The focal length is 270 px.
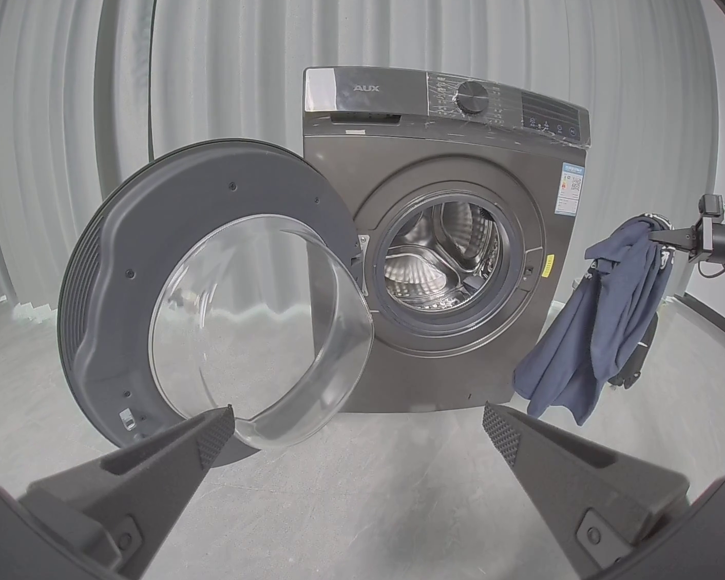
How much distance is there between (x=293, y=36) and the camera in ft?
2.268

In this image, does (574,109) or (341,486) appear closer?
(574,109)

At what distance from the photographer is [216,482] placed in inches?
20.28

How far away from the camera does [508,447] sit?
84mm

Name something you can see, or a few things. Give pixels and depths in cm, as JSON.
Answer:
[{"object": "open door", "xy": [209, 292], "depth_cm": 24.6}]

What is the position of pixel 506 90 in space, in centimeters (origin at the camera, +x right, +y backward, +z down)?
(27.0, -38.1, -36.5)

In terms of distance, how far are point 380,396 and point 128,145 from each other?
1302 mm

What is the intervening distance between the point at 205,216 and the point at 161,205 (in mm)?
44

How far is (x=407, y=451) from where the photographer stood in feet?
2.109

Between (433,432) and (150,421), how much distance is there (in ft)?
2.259

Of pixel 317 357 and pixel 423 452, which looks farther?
pixel 423 452

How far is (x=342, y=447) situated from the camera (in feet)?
2.136

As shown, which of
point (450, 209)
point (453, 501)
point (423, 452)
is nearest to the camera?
point (453, 501)

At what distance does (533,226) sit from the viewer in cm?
50.6

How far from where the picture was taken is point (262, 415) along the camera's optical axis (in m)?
0.366

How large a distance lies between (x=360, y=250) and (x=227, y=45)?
97.4 centimetres

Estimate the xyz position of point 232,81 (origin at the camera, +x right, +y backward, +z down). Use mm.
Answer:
(-477, -750, -768)

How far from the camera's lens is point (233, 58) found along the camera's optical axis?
704mm
